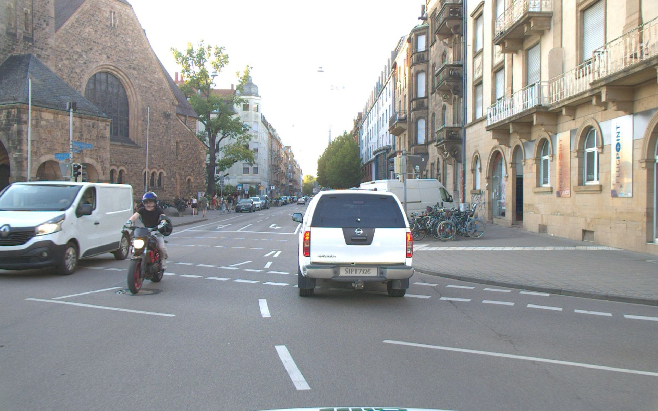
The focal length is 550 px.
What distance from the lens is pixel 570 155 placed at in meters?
19.3

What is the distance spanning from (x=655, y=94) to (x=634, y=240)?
3837 millimetres

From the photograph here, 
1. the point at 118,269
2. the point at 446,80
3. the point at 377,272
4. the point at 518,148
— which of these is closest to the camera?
the point at 377,272

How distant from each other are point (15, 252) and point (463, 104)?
27.1 meters

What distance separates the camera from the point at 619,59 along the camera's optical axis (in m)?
14.5

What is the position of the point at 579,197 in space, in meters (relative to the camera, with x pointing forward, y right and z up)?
(18.69, 8.29, 0.15)

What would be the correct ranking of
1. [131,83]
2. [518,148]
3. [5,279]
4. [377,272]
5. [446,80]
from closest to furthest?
[377,272] → [5,279] → [518,148] → [446,80] → [131,83]

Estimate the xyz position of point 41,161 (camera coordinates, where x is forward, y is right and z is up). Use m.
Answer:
(34.60, -18.31, 2.41)

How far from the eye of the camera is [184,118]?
6508 centimetres

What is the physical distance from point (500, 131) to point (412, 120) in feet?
68.8

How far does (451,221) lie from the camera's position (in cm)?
2115

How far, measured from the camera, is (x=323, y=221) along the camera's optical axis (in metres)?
8.31

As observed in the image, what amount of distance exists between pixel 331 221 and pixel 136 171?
47.6m

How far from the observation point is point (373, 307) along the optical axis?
8370 mm

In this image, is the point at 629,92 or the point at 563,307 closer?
the point at 563,307

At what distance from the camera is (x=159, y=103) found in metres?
55.0

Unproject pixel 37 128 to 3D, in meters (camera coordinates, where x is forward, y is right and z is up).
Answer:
(34.34, -18.45, 4.36)

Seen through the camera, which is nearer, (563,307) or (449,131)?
(563,307)

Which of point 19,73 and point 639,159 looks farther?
point 19,73

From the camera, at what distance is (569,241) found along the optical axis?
57.7ft

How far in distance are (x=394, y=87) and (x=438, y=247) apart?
4756 centimetres

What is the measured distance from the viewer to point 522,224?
78.8 ft

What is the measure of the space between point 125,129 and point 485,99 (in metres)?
35.5
